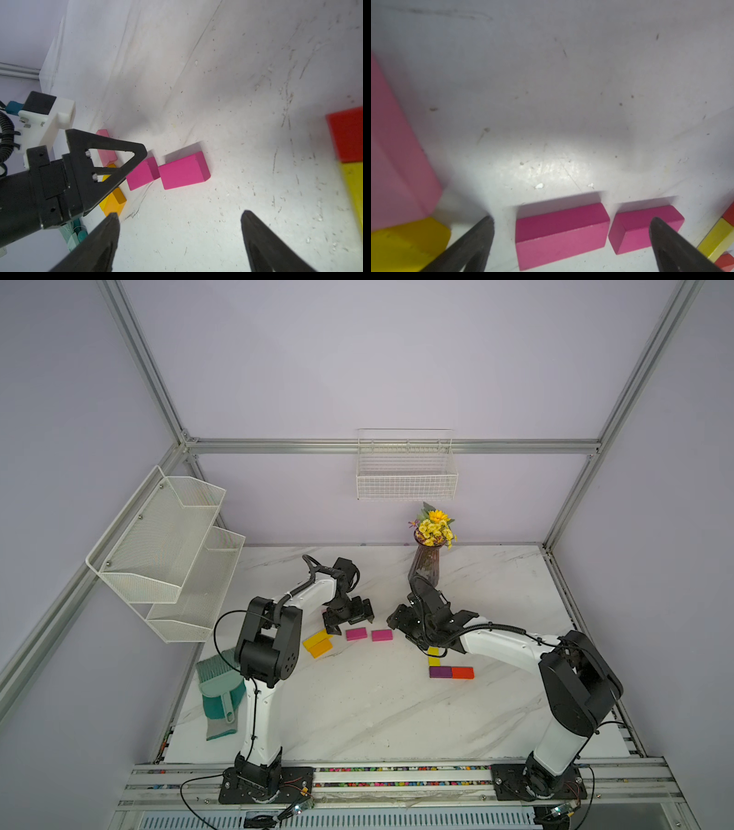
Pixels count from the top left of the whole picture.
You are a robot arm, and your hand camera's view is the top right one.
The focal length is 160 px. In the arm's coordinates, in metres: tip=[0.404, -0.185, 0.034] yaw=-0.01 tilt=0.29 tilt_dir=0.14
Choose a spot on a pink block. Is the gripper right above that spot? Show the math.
Pink block: pixel (390, 144)
Where the gripper would land: (571, 217)
Gap right in the picture ≈ -0.065 m
Gap up in the picture ≈ 0.062 m
Picture right, in the arm's axes = (cos(yaw), sin(yaw)) = (cos(-0.01), sin(-0.01)) = (1.000, -0.010)
Picture up, in the arm's axes = (-sin(yaw), cos(yaw)) = (0.010, 1.000)
Move = gap right · picture right + gap up · picture up = -0.065 · (1.000, -0.010) + 0.062 · (0.010, 1.000) = (-0.064, 0.063) m
Target = tip + move = (0.404, -0.185) + (-0.064, 0.063) = (0.340, -0.122) m
Distance to move = √((-0.064)² + 0.063²) = 0.090 m
Lined up (within 0.02 m)? 0.090 ≥ 0.02, so no
